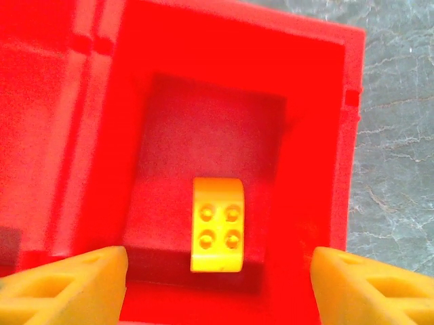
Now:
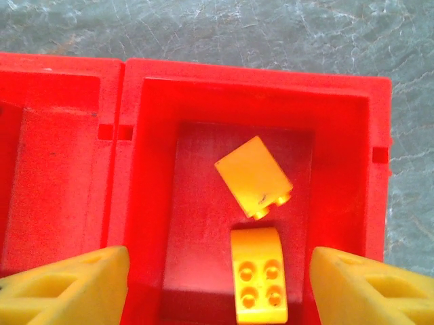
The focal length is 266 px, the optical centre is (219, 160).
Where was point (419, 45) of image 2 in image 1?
[381, 33]
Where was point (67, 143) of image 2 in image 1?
[25, 83]
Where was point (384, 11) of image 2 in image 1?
[354, 0]
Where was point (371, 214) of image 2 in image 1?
[340, 152]
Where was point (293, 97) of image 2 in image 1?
[275, 39]
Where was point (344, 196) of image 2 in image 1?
[314, 144]
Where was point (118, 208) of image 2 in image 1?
[87, 125]
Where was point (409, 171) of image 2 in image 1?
[366, 145]
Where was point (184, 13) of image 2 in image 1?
out of view
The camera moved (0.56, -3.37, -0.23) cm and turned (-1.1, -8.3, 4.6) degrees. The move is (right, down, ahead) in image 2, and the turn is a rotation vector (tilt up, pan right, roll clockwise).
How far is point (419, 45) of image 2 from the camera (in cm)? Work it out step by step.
Match in image 1: (381, 33)
Lens distortion: small
With the camera's turn undone = (381, 33) rotated by (1.1, 8.3, -4.6) degrees = (429, -3)
Parallax in y = -3 - 45 = -48 px
Pixels from centre = -3 - 160 = -163 px
Depth = (focal length * move down - pixels from centre * move ahead) / parallax = (266 * (-3.37) - (-163) * (-0.23)) / (-48) = (-896.42 - 37.49) / (-48) = -933.91 / (-48) = 19.5 cm
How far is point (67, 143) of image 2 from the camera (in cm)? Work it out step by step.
Match in image 1: (25, 83)
Lens distortion: small
With the camera's turn undone = (25, 83) rotated by (1.1, 8.3, -4.6) degrees = (73, 98)
Parallax in y = 98 - 143 = -45 px
Pixels from centre = 98 - 160 = -62 px
Depth = (focal length * move down - pixels from centre * move ahead) / parallax = (266 * (-3.37) - (-62) * (-0.23)) / (-45) = (-896.42 - 14.26) / (-45) = -910.68 / (-45) = 20.2 cm
